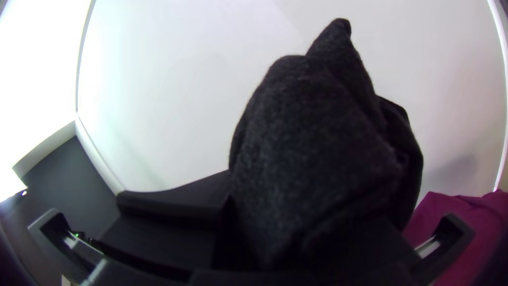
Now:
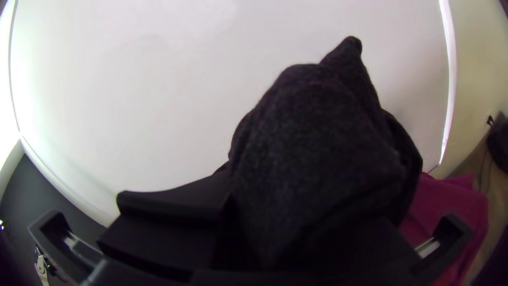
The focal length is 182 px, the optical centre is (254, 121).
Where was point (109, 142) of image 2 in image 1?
[212, 156]
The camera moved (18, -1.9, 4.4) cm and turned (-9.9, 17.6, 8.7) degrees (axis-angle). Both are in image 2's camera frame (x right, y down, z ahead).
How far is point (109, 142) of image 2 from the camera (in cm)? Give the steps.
Match in image 1: (212, 156)
Lens distortion: too large to triangulate
Depth: about 41.8 cm
